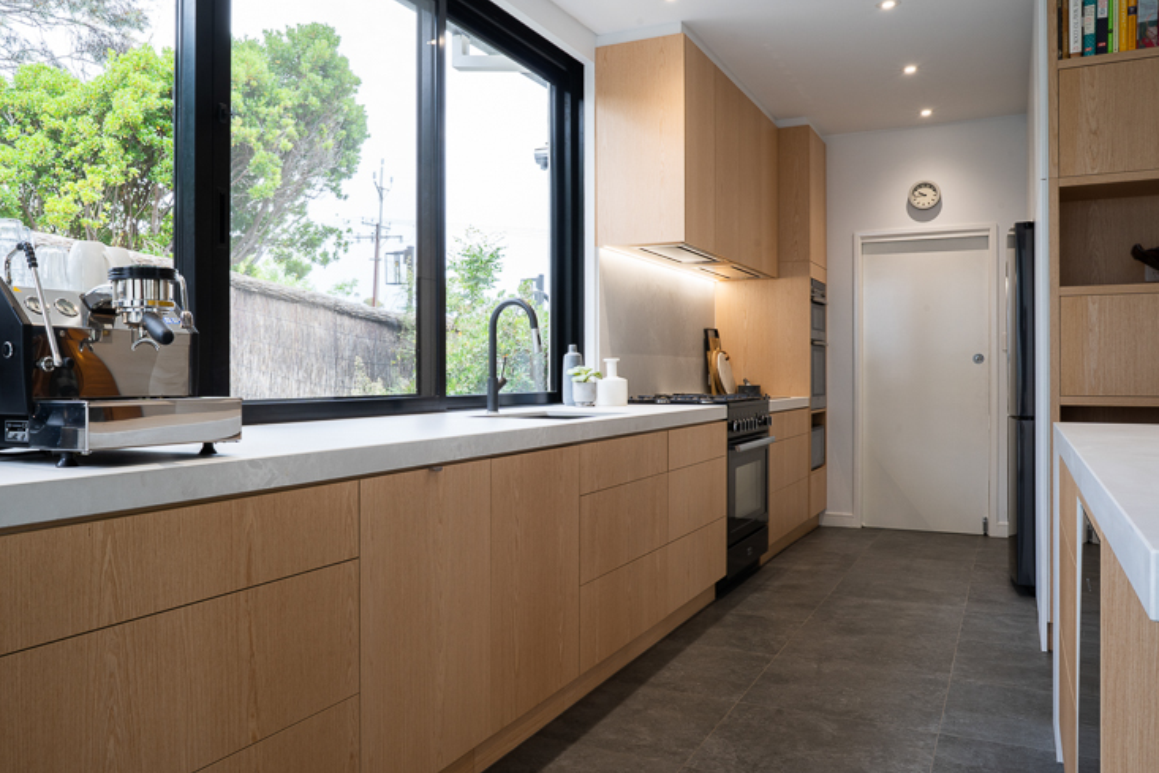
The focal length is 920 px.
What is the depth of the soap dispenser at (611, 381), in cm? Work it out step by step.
Edges: (612, 357), (611, 406)
True span ≈ 21.0 cm
Span in pixels = √((612 − 611)² + (406 − 357)²) = 49 px
Distance from the camera = focal length × true span / span in pixels = 920 × 21.0 / 49 = 394.3 cm
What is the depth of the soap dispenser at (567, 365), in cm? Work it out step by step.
Edges: (575, 344), (565, 404)
True span ≈ 25.8 cm
Span in pixels = √((575 − 565)² + (404 − 344)²) = 61 px
Distance from the camera = focal length × true span / span in pixels = 920 × 25.8 / 61 = 389.1 cm
